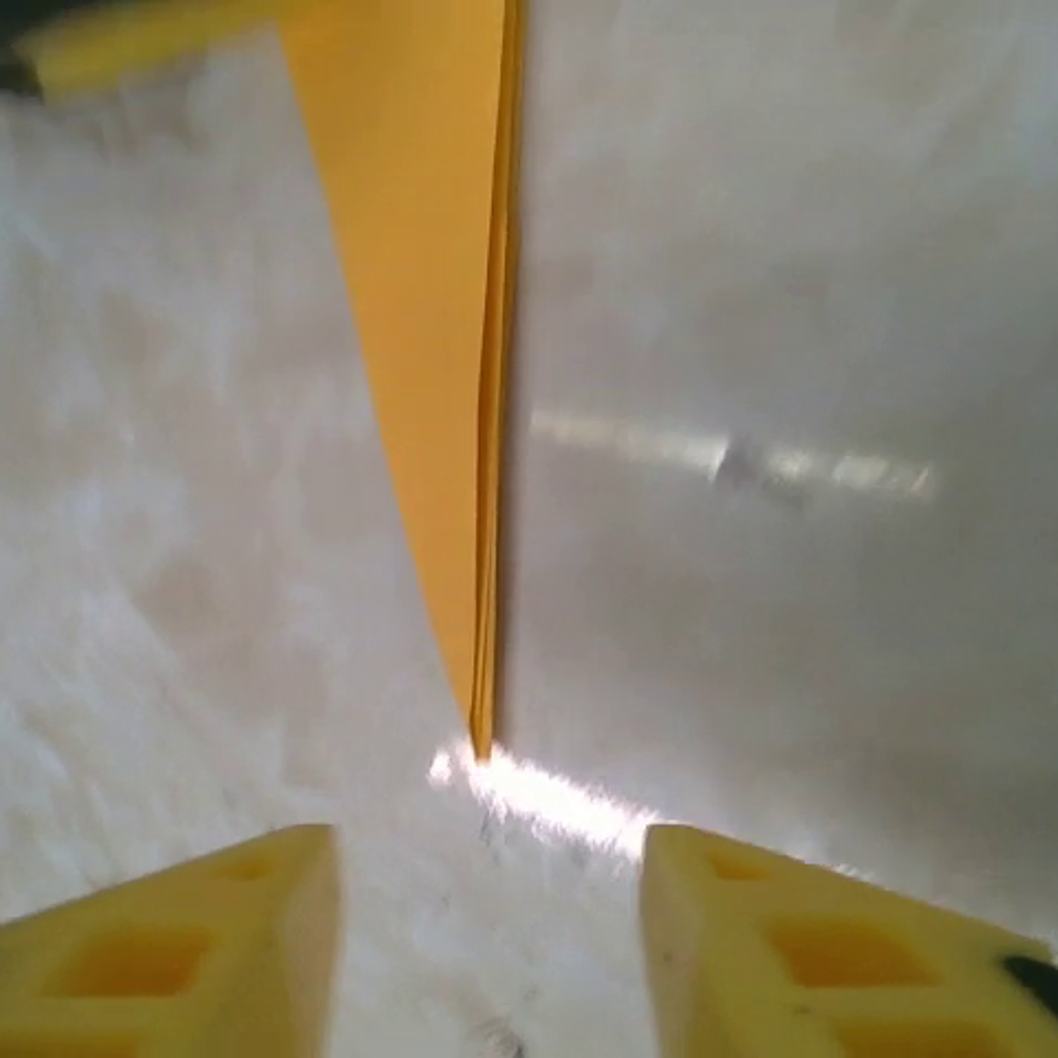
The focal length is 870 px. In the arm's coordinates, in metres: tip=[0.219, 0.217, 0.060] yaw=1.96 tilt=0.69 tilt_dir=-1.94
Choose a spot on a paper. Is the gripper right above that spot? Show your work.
Paper: at (406, 82)
Going straight down, the gripper lands at: (662, 755)
Gap right in the image ≈ -0.047 m
Gap up in the image ≈ 0.120 m
Image right, in the arm's axes = (cos(yaw), sin(yaw)) = (cos(1.96), sin(1.96)) = (-0.379, 0.925)
Image up, in the arm's axes = (-sin(yaw), cos(yaw)) = (-0.925, -0.379)
Move = gap right * image right + gap up * image up = -0.047 * (-0.379, 0.925) + 0.120 * (-0.925, -0.379) = (-0.093, -0.089) m
Goal = tip + move = (0.219, 0.217) + (-0.093, -0.089) = (0.126, 0.128) m
Distance to move = sqrt((-0.093)^2 + (-0.089)^2) = 0.129 m
Lined up (within 0.02 m)? 0.129 >= 0.02, so no
